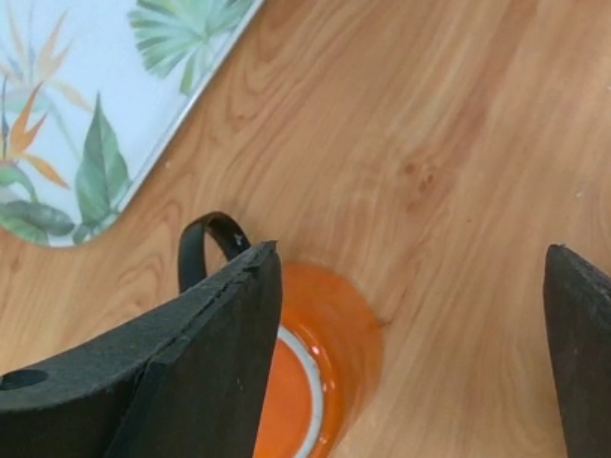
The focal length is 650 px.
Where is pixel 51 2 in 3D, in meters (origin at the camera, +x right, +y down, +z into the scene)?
(-0.133, -0.121, 0.363)

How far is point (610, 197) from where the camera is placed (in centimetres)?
29.5

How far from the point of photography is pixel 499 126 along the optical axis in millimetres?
308

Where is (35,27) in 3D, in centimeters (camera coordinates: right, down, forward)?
(-14.2, -10.8, 36.7)

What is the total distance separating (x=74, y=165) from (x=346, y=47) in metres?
0.157

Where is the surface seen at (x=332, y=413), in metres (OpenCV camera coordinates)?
(0.011, 0.069, 0.251)

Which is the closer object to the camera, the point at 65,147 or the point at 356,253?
the point at 356,253

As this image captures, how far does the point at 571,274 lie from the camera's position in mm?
120

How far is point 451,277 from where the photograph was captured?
31.8cm

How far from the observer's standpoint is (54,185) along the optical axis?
0.370 meters

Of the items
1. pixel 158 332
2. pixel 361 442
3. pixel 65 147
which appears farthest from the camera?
pixel 65 147

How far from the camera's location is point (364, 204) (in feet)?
1.079

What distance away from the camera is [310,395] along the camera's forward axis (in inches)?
9.87

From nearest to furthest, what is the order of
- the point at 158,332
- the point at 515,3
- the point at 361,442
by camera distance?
the point at 158,332
the point at 515,3
the point at 361,442

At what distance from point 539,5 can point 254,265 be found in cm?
24.1

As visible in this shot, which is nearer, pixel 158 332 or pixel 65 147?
pixel 158 332

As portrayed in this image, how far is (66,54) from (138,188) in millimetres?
81

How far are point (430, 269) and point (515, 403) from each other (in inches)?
3.06

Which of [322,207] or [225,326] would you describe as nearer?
[225,326]

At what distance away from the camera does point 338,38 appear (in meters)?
0.329

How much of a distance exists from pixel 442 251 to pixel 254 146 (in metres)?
0.111

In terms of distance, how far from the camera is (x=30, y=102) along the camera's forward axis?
1.216 feet

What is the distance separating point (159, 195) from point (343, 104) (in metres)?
0.109
